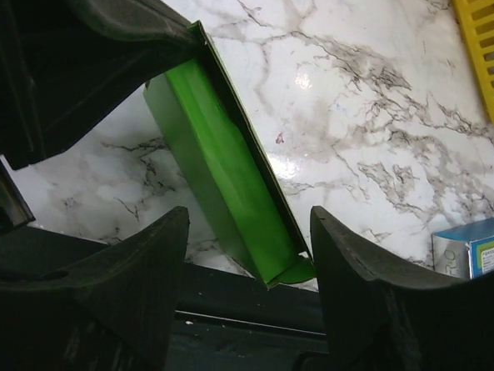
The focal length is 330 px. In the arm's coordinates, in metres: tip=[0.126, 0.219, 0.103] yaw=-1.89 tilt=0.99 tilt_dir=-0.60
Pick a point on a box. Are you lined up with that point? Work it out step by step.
Box: pixel (473, 249)
Spot straight below the gripper: (242, 214)
Gap right in the picture ~ 0.236 m
Gap up in the picture ~ -0.044 m
Picture right, in the arm's axes = (cos(yaw), sin(yaw)) = (cos(-1.89), sin(-1.89)) = (-0.314, -0.949)
Picture up, in the arm's axes = (-sin(yaw), cos(yaw)) = (0.949, -0.314)
Move = gap right * picture right + gap up * picture up = 0.236 * (-0.314, -0.949) + (-0.044) * (0.949, -0.314) = (-0.116, -0.210) m
New position = tip + move = (0.126, 0.219) + (-0.116, -0.210) = (0.010, 0.009) m
Distance to move = sqrt((-0.116)**2 + (-0.210)**2) = 0.240 m
Lined up (within 0.02 m)? 0.240 >= 0.02, so no
